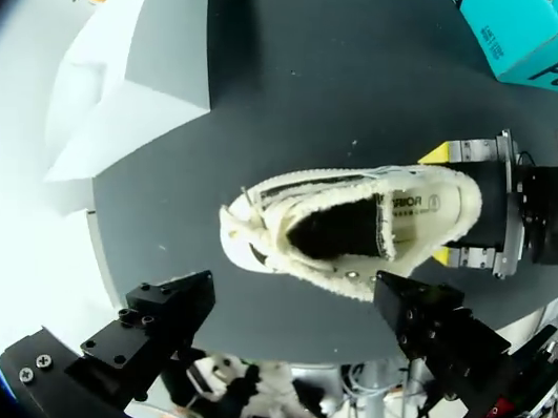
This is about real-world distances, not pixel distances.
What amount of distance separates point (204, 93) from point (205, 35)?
0.376 ft

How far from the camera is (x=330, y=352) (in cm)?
25.9

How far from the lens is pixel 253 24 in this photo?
22.7cm

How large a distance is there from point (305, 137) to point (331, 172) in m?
0.055

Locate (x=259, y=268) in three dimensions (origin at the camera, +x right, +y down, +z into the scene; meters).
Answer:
(-0.020, 0.059, 0.217)

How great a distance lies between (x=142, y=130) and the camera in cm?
24.6

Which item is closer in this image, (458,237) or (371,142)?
(458,237)

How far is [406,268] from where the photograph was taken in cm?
15.4

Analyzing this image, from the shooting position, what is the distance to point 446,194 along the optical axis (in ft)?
0.559

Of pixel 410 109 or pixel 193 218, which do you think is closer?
pixel 410 109

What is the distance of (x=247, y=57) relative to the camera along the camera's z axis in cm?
23.7

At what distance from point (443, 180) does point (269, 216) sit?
15.8 centimetres

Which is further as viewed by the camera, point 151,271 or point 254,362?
point 254,362

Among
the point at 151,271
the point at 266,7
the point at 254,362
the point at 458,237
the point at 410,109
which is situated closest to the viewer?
the point at 458,237

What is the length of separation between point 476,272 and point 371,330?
155 mm

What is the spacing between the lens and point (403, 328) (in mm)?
70

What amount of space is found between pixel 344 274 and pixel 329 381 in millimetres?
962

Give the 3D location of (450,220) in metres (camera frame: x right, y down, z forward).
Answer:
(0.169, 0.013, 0.173)

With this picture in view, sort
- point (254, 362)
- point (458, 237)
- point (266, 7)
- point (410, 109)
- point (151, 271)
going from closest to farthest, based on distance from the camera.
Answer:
1. point (458, 237)
2. point (410, 109)
3. point (266, 7)
4. point (151, 271)
5. point (254, 362)

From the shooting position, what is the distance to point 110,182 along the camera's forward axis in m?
0.353

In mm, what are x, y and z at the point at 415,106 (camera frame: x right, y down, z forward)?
(147, -110, 189)

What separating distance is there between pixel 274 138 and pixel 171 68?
5.73 inches

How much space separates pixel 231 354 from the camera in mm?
317
